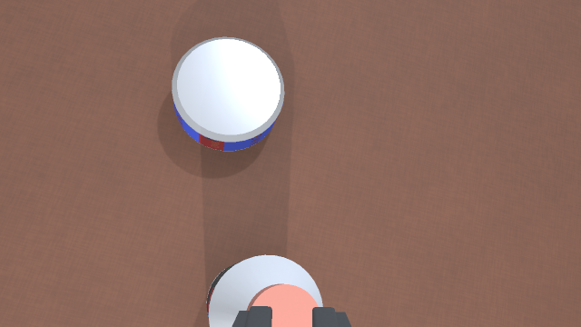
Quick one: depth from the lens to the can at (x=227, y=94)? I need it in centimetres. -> Approx. 35.1 cm
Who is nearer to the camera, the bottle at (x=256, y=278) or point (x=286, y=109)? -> The bottle at (x=256, y=278)
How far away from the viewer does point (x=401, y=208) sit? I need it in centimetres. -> Approx. 39.2 cm
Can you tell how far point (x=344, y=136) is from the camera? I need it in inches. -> Approx. 15.7 in
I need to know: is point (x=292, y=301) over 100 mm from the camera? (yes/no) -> Yes
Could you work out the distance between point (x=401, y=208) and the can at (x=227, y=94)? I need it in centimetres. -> Approx. 17.1 cm
